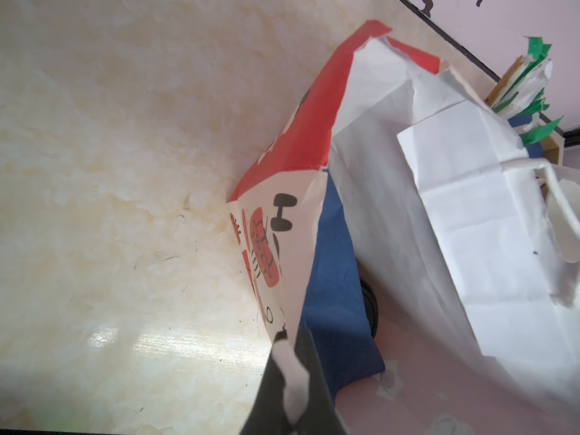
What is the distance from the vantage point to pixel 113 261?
27.1 cm

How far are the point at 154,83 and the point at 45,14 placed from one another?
0.381 ft

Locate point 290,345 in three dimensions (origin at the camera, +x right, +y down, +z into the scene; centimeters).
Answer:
(0.0, 4.0, 8.3)

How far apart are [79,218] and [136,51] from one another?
0.19 metres

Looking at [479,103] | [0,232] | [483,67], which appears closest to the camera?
[479,103]

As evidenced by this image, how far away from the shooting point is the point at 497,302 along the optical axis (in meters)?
0.14

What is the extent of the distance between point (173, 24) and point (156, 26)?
2.0 cm

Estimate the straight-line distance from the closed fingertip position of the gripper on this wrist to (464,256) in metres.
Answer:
0.12

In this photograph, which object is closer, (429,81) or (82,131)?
(429,81)

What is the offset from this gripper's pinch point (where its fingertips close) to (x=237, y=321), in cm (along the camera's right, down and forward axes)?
(-6.8, 7.8, 22.1)

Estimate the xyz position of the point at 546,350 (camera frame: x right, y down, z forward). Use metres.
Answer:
(0.139, 0.068, 0.135)

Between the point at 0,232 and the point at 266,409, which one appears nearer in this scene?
the point at 266,409

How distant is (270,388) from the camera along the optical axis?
68 mm

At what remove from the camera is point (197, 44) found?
12.06 inches

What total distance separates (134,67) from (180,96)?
0.182 ft

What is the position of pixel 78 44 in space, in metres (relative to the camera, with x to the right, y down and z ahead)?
(-0.234, -0.179, 0.260)

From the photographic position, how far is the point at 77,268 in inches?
10.21

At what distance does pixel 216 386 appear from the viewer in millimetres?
308

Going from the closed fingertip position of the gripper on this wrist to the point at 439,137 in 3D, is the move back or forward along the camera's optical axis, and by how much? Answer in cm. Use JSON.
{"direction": "forward", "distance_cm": 3.5}

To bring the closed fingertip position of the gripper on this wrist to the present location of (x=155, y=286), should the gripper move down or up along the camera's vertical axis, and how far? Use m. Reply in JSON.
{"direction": "down", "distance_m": 0.028}

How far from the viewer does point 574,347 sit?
0.417ft

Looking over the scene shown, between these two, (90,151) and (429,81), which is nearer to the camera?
(429,81)

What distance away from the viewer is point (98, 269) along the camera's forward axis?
266 mm

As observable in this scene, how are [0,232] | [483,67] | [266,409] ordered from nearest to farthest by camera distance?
1. [266,409]
2. [0,232]
3. [483,67]

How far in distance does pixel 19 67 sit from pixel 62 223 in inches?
6.09

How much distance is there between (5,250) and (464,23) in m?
0.81

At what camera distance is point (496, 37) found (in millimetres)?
509
